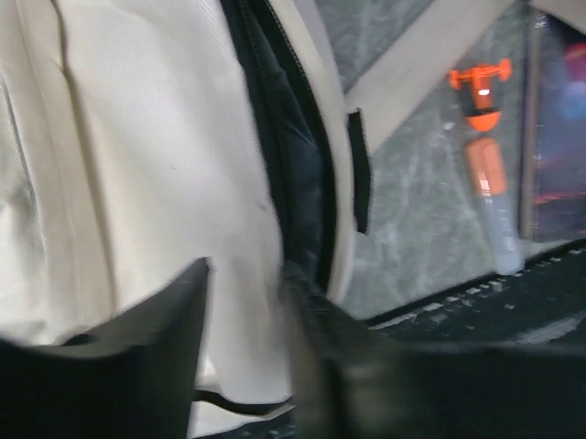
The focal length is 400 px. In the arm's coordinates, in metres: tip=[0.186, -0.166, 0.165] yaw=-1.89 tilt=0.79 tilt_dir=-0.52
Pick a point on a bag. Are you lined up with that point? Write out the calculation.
Bag: at (113, 142)
Going straight down, the gripper lands at: (215, 221)
Gap right in the image ≈ -0.058 m
Gap up in the image ≈ 0.050 m
Image right, in the arm's axes = (cos(yaw), sin(yaw)) = (cos(-1.89), sin(-1.89)) = (-0.314, -0.949)
Image up, in the arm's axes = (-sin(yaw), cos(yaw)) = (0.949, -0.314)
Move = gap right * image right + gap up * image up = -0.058 * (-0.314, -0.949) + 0.050 * (0.949, -0.314) = (0.066, 0.039) m
New position = tip + move = (0.186, -0.166) + (0.066, 0.039) = (0.252, -0.127) m
Distance to move = sqrt(0.066^2 + 0.039^2) = 0.077 m
Lined up (within 0.02 m)? 0.077 >= 0.02, so no
